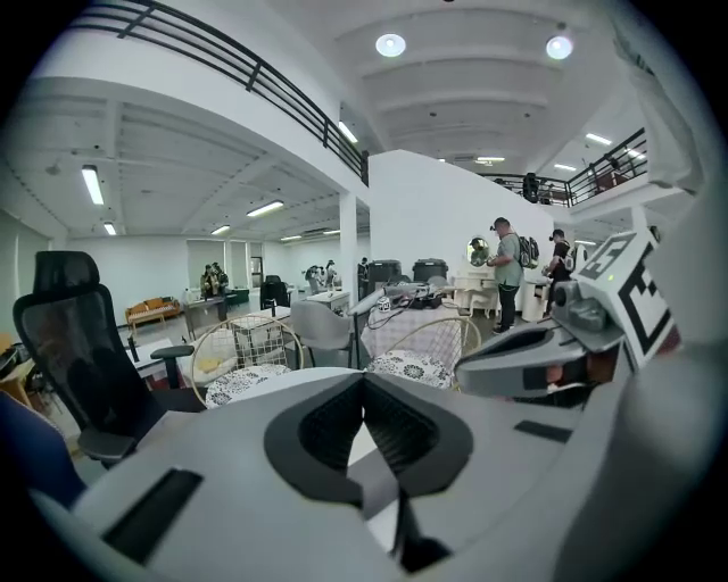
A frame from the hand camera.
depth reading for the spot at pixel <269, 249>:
5.49 m.
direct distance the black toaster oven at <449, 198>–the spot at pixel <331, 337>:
Not in this picture.
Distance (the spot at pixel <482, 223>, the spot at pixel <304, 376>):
3.98 m.
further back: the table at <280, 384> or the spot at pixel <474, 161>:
The spot at pixel <474, 161>.
